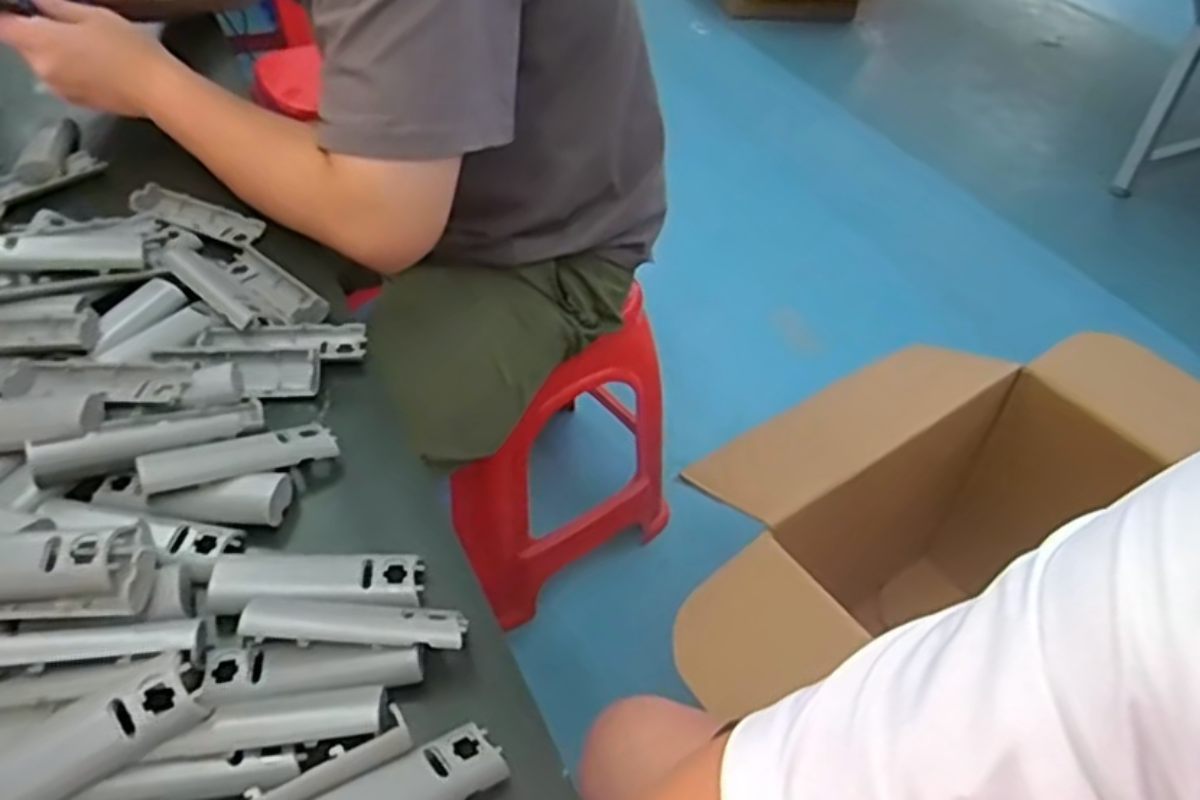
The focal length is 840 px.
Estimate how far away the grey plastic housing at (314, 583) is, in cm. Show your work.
Edges: (206, 585), (424, 573)
True size ≈ 11.3 cm
Size in the image = √((424 − 206)² + (585 − 573)²) = 218 px
Depth = focal length × true size / size in the image = 840 × 11.3 / 218 = 43.5 cm
